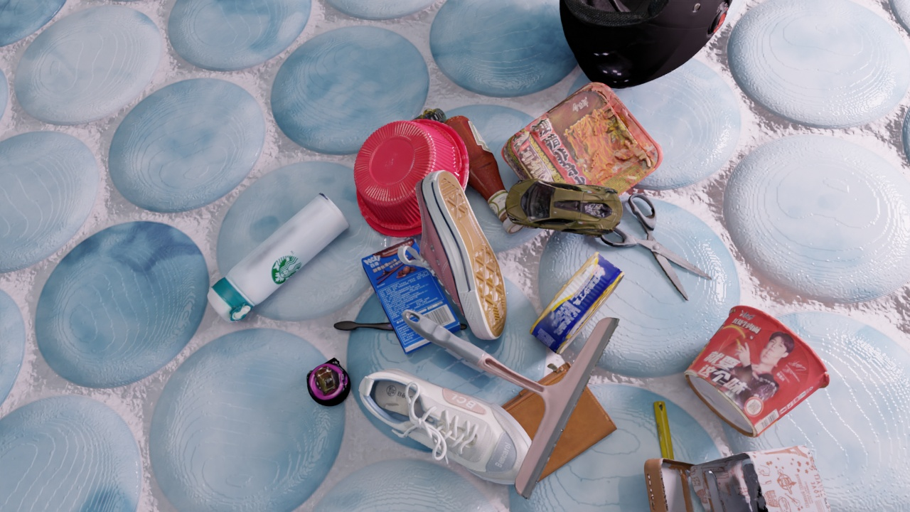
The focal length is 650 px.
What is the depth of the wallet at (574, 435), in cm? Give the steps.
Edge pixels: (540, 478), (615, 427)
Actual size across the view ≈ 11.7 cm
Size in the image = √((615 - 540)² + (478 - 427)²) = 91 px
Distance from the camera = focal length · actual size / size in the image = 650 · 11.7 / 91 = 83.6 cm
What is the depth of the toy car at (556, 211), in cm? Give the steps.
Edge pixels: (506, 198), (622, 214)
Actual size across the view ≈ 16.0 cm
Size in the image = √((622 - 506)² + (214 - 198)²) = 117 px
Distance from the camera = focal length · actual size / size in the image = 650 · 16.0 / 117 = 88.9 cm
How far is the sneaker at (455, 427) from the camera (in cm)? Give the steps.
Edge pixels: (359, 387), (525, 456)
Actual size across the view ≈ 22.4 cm
Size in the image = √((525 - 359)² + (456 - 387)²) = 180 px
Distance from the camera = focal length · actual size / size in the image = 650 · 22.4 / 180 = 80.9 cm
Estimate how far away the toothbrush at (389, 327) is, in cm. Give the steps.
Edge pixels: (333, 325), (467, 325)
Actual size across the view ≈ 18.9 cm
Size in the image = 467 - 333 = 134 px
Distance from the camera = focal length · actual size / size in the image = 650 · 18.9 / 134 = 91.7 cm
